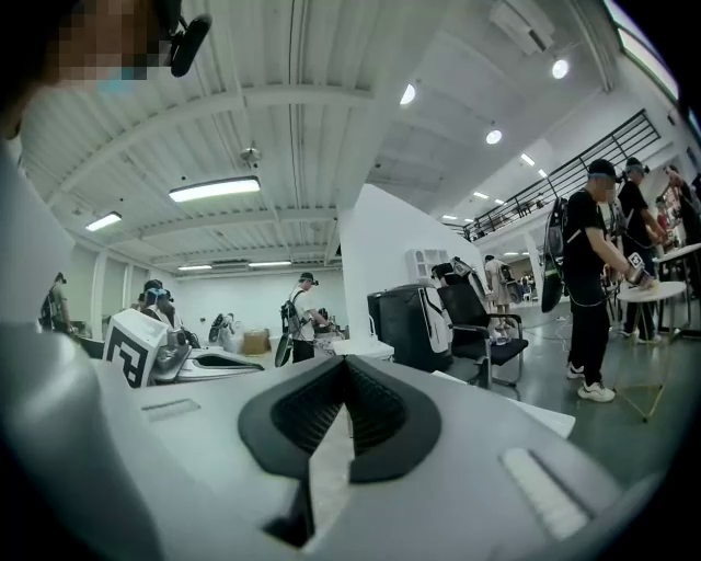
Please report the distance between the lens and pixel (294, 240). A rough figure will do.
3.90 m

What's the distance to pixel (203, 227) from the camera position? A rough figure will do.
2.35 m

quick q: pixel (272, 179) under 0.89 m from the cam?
no

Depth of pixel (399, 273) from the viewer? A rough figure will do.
3.11 m

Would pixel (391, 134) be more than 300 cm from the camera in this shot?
yes

